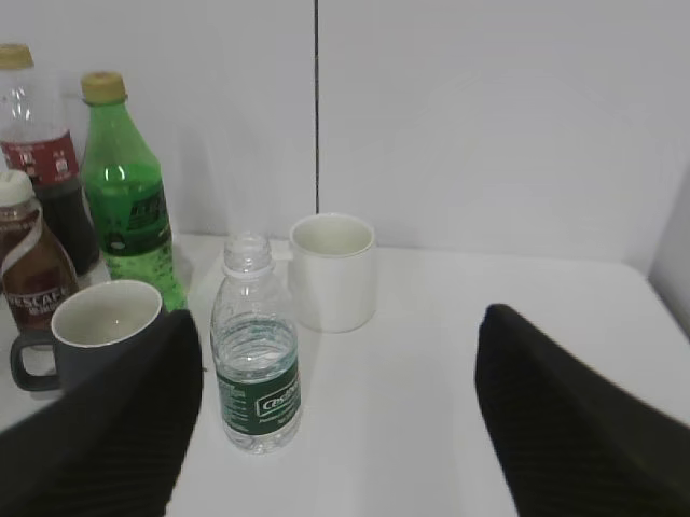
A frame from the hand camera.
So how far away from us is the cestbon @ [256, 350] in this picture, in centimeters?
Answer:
33.3
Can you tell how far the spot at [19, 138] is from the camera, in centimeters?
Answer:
48.7
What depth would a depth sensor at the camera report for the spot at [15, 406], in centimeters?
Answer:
41.2
